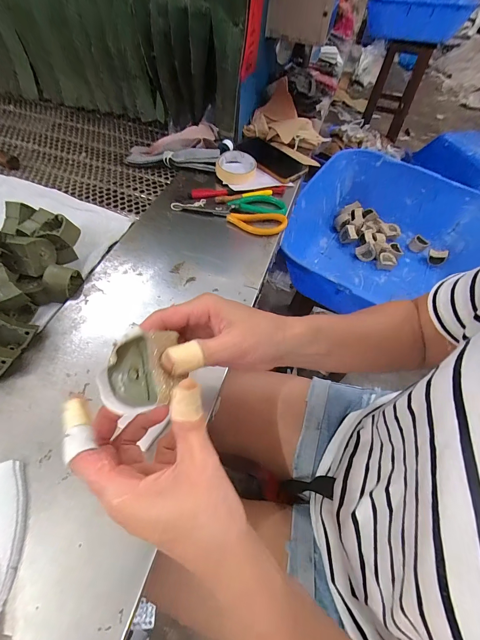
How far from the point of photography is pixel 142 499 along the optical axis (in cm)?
16.1

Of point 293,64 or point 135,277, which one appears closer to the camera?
point 135,277

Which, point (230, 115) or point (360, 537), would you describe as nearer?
point (360, 537)

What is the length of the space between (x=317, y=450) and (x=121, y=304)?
34.0 cm

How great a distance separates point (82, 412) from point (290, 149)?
0.659m

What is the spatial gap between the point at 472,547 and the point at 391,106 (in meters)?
2.567

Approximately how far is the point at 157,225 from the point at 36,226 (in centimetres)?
17.1

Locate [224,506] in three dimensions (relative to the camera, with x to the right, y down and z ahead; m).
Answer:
(-0.009, 0.106, 0.161)

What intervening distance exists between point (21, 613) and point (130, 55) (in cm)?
80.4

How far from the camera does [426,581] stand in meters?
0.150

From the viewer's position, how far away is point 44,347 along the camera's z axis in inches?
13.63

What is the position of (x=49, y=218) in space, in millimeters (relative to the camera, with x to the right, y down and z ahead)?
(-263, -140, 392)

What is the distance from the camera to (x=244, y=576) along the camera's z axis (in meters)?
0.157

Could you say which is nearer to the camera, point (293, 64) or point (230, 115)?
point (230, 115)

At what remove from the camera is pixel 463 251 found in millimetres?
853

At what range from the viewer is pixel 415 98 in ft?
6.783

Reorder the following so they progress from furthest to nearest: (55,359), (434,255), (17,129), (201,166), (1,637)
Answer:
1. (434,255)
2. (17,129)
3. (201,166)
4. (55,359)
5. (1,637)

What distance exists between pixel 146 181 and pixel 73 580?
1.948 ft

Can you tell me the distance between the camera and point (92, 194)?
1.745 feet

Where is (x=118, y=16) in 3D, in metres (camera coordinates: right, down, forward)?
(-0.213, -0.533, 0.500)

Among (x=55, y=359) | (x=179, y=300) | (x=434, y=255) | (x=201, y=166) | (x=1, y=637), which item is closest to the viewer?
(x=1, y=637)

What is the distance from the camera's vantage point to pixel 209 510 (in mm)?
158

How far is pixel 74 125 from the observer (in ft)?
2.235
